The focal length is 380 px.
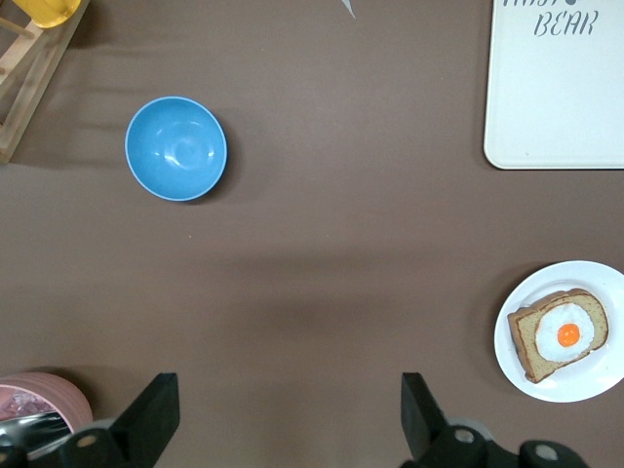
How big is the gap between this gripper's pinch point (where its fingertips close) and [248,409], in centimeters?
51.0

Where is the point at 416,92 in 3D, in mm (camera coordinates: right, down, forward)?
(144, -207, 531)

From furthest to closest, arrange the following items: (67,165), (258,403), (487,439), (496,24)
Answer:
1. (258,403)
2. (67,165)
3. (496,24)
4. (487,439)

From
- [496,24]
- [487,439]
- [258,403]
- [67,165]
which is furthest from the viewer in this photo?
[258,403]

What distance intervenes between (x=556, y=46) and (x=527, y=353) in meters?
0.438

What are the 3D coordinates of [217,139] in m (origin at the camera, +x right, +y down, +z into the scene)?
(-0.134, -0.136, 0.520)

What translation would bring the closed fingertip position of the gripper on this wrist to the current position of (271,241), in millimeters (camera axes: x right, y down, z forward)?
(-55, -58, 405)

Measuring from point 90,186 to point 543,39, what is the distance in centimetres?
68.1

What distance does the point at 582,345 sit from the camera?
1.829 feet

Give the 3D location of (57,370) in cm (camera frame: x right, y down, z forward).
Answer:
(-42.0, 21.6, 60.9)

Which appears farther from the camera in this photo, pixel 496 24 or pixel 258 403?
pixel 258 403

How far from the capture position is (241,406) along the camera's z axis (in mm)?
614

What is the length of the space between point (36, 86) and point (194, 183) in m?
0.255

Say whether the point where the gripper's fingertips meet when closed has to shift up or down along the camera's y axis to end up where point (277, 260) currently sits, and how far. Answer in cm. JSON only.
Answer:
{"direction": "up", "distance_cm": 2.8}

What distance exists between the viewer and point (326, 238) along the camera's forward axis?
56.7cm

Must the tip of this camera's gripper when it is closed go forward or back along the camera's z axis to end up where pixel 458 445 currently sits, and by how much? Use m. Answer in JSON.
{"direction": "back", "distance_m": 0.065}

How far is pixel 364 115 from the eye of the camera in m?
0.537

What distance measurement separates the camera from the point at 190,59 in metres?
0.529

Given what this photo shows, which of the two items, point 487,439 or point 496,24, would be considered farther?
point 496,24

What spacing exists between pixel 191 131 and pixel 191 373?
1.241ft

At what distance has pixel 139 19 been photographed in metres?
0.521

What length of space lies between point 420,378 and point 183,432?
0.612 metres

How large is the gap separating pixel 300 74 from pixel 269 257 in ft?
0.880

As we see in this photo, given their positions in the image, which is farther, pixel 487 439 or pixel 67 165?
pixel 67 165

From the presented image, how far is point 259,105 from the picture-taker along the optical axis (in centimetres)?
53.7

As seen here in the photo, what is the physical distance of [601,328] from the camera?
56.0 centimetres

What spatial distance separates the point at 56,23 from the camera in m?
0.471
